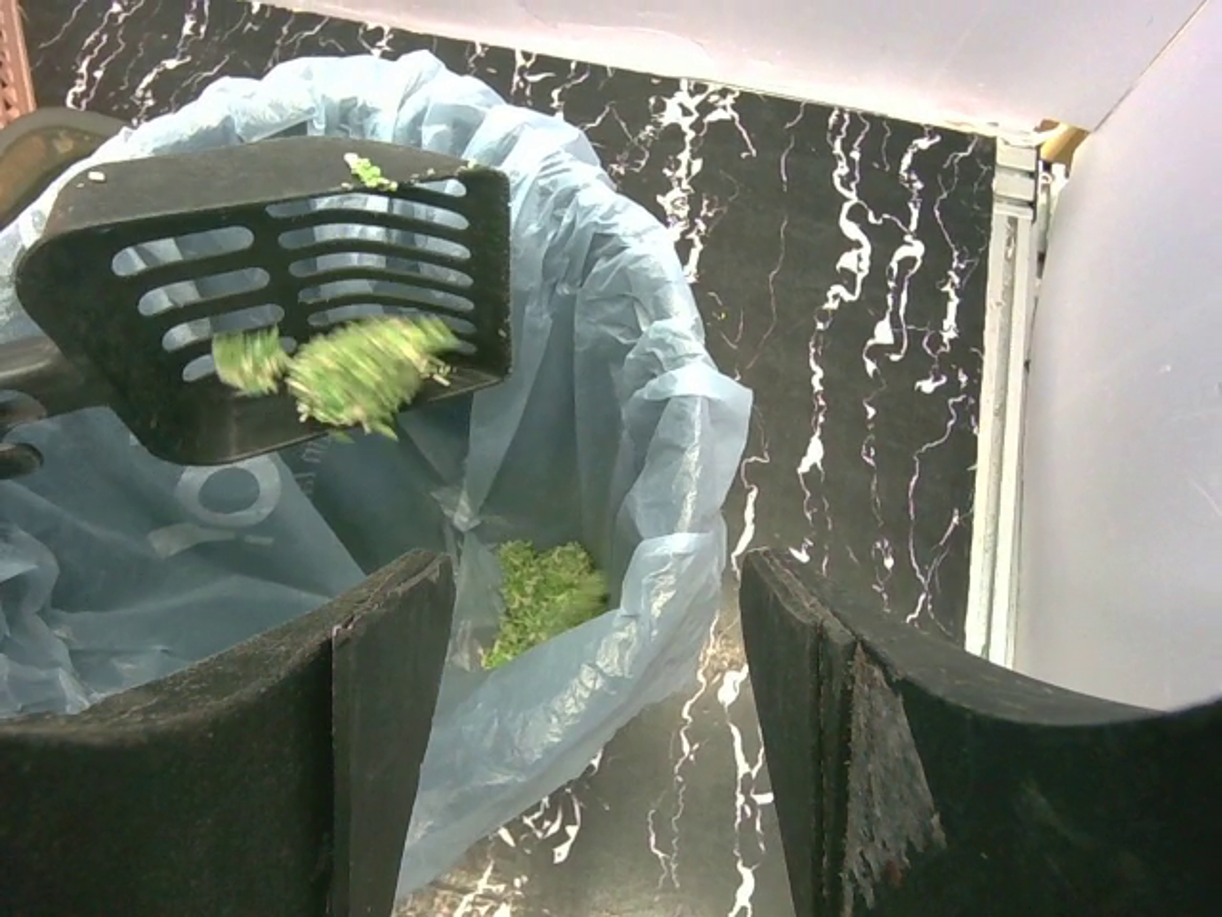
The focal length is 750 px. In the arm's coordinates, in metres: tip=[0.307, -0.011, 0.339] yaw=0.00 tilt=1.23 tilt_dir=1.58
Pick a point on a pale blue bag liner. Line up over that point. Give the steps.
Pale blue bag liner: pixel (142, 564)
Spot straight below the gripper: (596, 676)
Gap right in the picture ≈ -0.167 m
Gap up in the picture ≈ 0.025 m
Picture right, in the arm's axes = (cos(yaw), sin(yaw)) = (cos(0.00), sin(0.00)) = (1.000, 0.000)
Picture up, in the arm's axes = (-sin(yaw), cos(yaw)) = (0.000, 1.000)
Move = gap right × picture right + gap up × picture up = -0.167 × (1.000, 0.000) + 0.025 × (0.000, 1.000) = (-0.167, 0.025) m
Target = tip + move = (0.307, -0.011) + (-0.167, 0.025) = (0.140, 0.014) m
Distance to move = √((-0.167)² + 0.025²) = 0.169 m
Lined up to begin with (within 0.02 m)? 0.169 ≥ 0.02, so no
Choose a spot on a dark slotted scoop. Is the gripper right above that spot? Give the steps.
Dark slotted scoop: pixel (128, 281)
Spot straight below the gripper: (596, 676)
Gap right in the picture ≈ -0.113 m
Gap up in the picture ≈ 0.072 m
Picture right, in the arm's axes = (cos(yaw), sin(yaw)) = (cos(0.00), sin(0.00)) = (1.000, 0.000)
Picture up, in the arm's axes = (-sin(yaw), cos(yaw)) = (0.000, 1.000)
Move = gap right × picture right + gap up × picture up = -0.113 × (1.000, 0.000) + 0.072 × (0.000, 1.000) = (-0.113, 0.072) m
Target = tip + move = (0.307, -0.011) + (-0.113, 0.072) = (0.194, 0.061) m
Distance to move = √((-0.113)² + 0.072²) = 0.134 m
Lined up (within 0.02 m)? 0.134 ≥ 0.02, so no
